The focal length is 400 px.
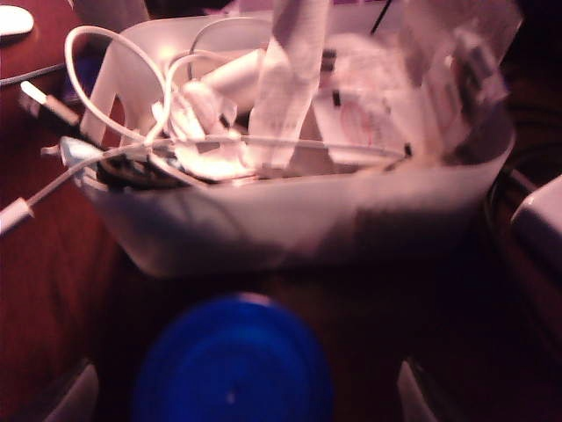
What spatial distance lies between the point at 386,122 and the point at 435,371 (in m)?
0.143

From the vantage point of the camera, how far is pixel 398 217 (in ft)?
0.705

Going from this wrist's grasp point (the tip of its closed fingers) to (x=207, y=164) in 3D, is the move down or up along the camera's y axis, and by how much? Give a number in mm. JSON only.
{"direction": "up", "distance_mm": 61}

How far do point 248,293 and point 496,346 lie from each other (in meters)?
0.143

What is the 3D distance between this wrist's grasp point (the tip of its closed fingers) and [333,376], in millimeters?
135

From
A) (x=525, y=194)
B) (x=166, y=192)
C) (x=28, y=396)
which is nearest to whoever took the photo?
(x=166, y=192)

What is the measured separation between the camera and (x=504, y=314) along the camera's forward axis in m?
0.231

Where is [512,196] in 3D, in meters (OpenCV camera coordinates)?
(0.149, -0.009, 0.265)

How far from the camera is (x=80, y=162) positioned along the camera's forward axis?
191 mm

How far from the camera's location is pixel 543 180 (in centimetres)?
26.8

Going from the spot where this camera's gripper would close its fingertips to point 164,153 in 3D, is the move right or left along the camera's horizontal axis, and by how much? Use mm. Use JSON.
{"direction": "left", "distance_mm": 51}

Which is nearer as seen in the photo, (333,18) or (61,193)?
(333,18)

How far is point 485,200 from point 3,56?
47.6 centimetres

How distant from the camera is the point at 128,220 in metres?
0.203

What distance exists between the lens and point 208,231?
0.693ft

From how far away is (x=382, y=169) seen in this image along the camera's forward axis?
0.221 m

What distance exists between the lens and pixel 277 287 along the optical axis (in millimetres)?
247

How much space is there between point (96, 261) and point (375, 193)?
0.615 feet

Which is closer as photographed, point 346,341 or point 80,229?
point 346,341

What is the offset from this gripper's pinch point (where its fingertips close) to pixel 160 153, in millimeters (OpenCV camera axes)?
(-53, -65, 100)

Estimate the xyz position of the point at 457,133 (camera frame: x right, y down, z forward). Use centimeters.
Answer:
(9.2, -4.1, 21.5)

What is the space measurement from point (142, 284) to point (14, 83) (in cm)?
27.4

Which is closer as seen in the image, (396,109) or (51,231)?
(396,109)

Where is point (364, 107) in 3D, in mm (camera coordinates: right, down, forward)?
(47, -61, 238)

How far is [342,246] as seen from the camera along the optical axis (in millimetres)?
235

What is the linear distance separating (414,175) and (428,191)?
0.016 metres

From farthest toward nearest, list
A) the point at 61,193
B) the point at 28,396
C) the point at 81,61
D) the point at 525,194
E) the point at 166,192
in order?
the point at 81,61
the point at 61,193
the point at 525,194
the point at 28,396
the point at 166,192
